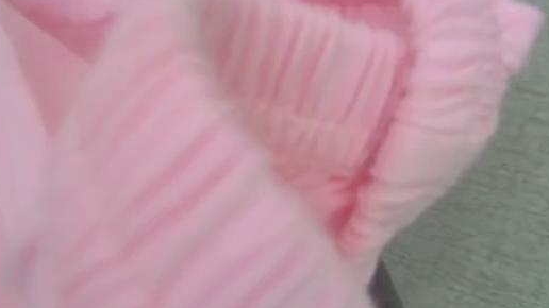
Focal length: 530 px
what depth is the spot at pixel [542, 302] at
Tell me briefly.
Estimated at 0.110 m.

So how far away from us is the spot at pixel [52, 23] in this picture? Tell me briefly.
Roughly 0.151 m.

What is the distance between the camera and the spot at pixel [499, 237]? Answer in a sentence.
The depth is 0.115 m.

The spot at pixel [516, 303] is how far from the camera? Tell me briefly.
Looks like 0.112 m.

What distance is there between the spot at pixel [470, 282] and the spot at pixel [542, 302]? Answer in a sentence.
The distance is about 0.015 m.

camera to the spot at pixel [518, 235] distance pls
Answer in a sentence.
That's 0.113 m.

Any idea how far the spot at pixel [516, 303] is from the spot at pixel [495, 249]? Answer in a sentence.
It comes to 0.012 m.

Kindly provide the distance between the spot at pixel [518, 235] and the spot at pixel [52, 23]. Tell me briefly.
Looks like 0.133 m.

